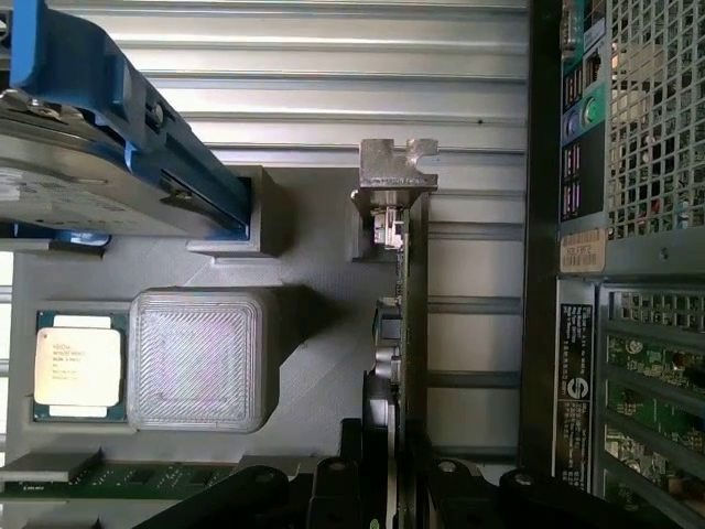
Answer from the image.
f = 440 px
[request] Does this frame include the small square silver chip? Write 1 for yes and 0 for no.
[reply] 1
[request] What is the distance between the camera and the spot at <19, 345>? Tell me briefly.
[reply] Around 22.0 cm.
